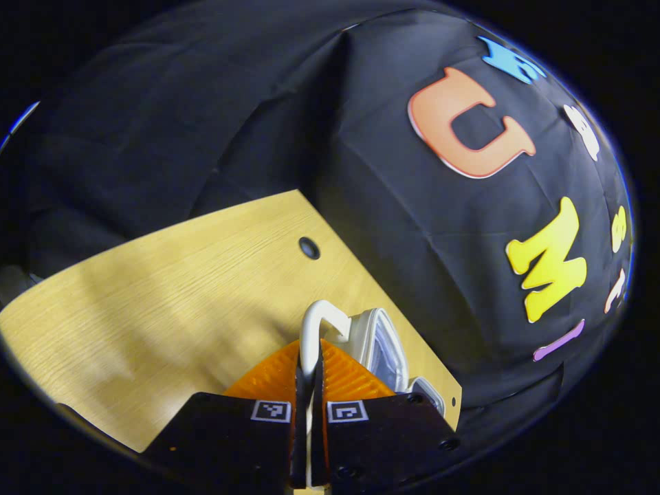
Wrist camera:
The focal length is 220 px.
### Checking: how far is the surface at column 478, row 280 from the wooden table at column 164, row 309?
64.6 cm

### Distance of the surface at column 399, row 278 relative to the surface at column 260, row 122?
58.9 cm

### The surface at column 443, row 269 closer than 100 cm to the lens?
yes

